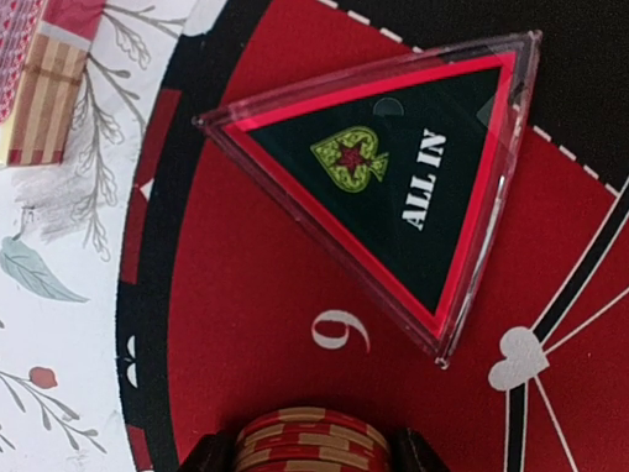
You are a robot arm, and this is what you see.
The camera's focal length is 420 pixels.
Query: How far does the camera sit from point (508, 50)? Tell me briefly.
Result: Close to 73 millimetres.
Query: depth from camera for point (274, 357)
Tell me briefly.
Result: Maybe 91 millimetres.
Query: At what distance from the camera does point (258, 182) appear? Answer in a sentence.
Result: It's 83 millimetres away.
Query: What's the z-distance of point (627, 12) from the camera? Tell me briefly.
Result: Somewhere near 72 millimetres.
Query: What is the Euclidean distance between point (355, 466) and point (627, 12)? Tell me briefly.
Result: Just about 119 millimetres.
Query: what is distance of point (291, 315) to the camera
Answer in a sentence.
Result: It's 89 millimetres away.
